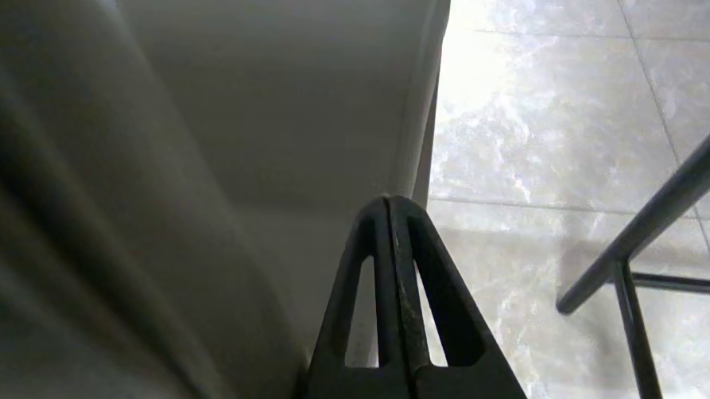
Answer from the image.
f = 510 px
Where along the depth axis is the spot at pixel column 669, row 56, counting from the camera?

1.29 m

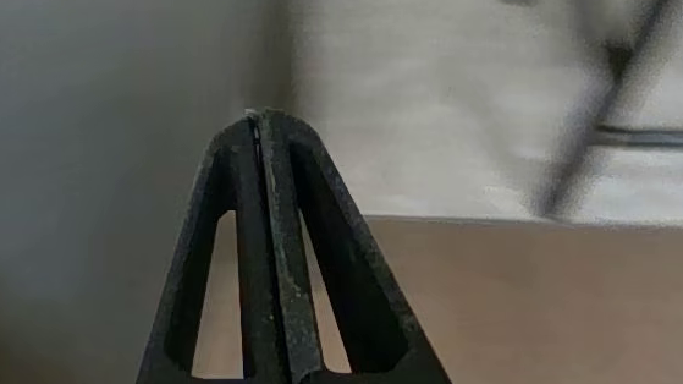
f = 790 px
Where along the depth axis is the spot at pixel column 408, row 110, counting from the camera?

1.09 m

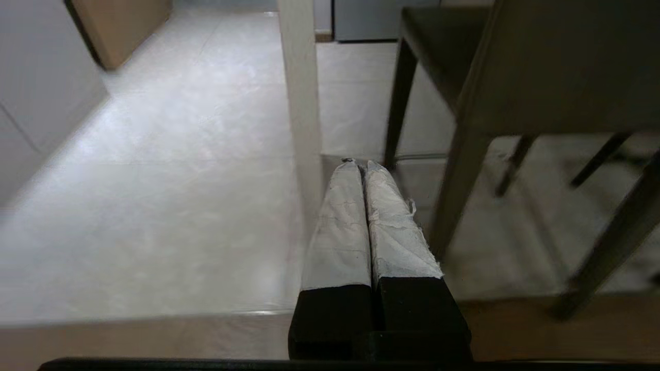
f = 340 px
Where along the depth axis is the spot at pixel column 579, row 326, counting from the camera?

0.80 m

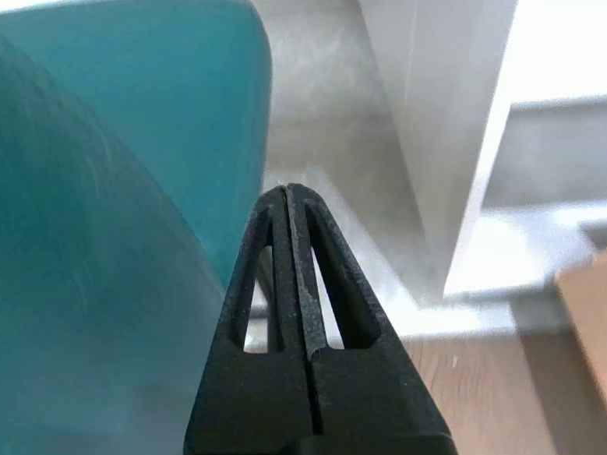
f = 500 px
Where along the depth axis is the spot at pixel column 588, row 428, counting from the camera?

0.75 m

